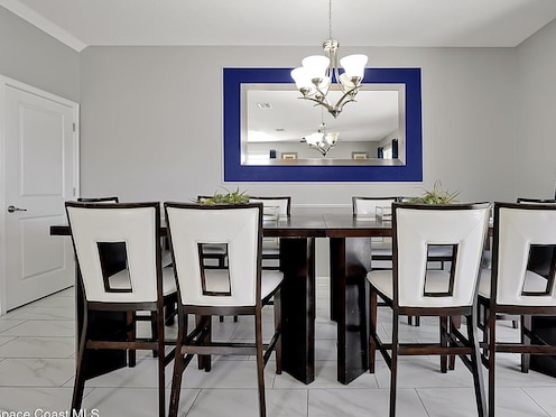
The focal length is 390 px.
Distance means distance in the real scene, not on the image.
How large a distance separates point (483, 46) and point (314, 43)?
5.87ft

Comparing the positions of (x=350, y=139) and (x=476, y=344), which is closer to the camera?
(x=476, y=344)

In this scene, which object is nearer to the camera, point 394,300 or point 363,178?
point 394,300

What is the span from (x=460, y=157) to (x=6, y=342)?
4.19m

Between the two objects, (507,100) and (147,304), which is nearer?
(147,304)

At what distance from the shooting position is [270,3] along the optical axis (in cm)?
314

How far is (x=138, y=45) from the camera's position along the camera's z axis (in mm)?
4178

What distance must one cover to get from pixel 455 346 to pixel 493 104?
3190 millimetres

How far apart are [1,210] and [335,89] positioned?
10.3ft

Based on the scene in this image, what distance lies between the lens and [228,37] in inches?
153

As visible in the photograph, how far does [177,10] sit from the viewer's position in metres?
3.33

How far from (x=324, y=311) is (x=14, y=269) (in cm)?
262

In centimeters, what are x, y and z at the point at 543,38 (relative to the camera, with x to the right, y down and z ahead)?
(248, -159, 342)

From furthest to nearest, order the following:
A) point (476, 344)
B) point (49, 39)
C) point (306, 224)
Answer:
point (49, 39) > point (306, 224) > point (476, 344)

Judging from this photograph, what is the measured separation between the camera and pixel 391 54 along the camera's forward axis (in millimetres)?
3987

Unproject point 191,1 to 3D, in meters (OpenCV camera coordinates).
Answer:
(-0.70, -1.68, 3.16)

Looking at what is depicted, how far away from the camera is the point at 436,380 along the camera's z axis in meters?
2.03

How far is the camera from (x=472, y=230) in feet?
5.10

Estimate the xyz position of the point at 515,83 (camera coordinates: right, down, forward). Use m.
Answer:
(2.51, -1.32, 3.91)

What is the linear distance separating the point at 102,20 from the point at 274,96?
5.60 ft

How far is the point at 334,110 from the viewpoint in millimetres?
2706

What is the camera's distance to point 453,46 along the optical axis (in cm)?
392

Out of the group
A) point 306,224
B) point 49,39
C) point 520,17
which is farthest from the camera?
point 49,39
